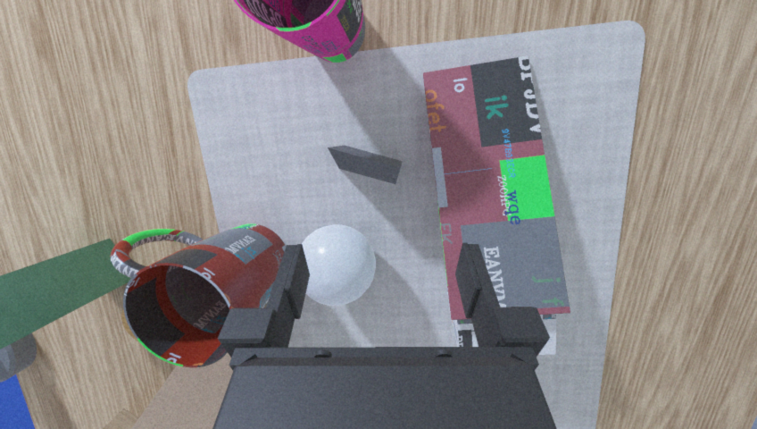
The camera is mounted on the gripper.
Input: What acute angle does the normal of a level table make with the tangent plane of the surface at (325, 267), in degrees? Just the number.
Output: 69
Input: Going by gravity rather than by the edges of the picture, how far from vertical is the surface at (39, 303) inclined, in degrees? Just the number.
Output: 0
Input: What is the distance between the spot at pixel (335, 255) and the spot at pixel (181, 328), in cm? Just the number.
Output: 12.8
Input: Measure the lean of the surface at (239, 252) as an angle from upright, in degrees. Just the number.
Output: 2
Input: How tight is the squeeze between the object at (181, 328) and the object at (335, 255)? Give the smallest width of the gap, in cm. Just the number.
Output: 1.8
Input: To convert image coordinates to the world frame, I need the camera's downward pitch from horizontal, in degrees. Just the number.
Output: 74
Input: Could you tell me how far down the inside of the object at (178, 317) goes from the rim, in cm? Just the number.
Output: 9.5
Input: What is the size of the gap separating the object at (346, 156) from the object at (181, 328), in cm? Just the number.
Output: 8.4
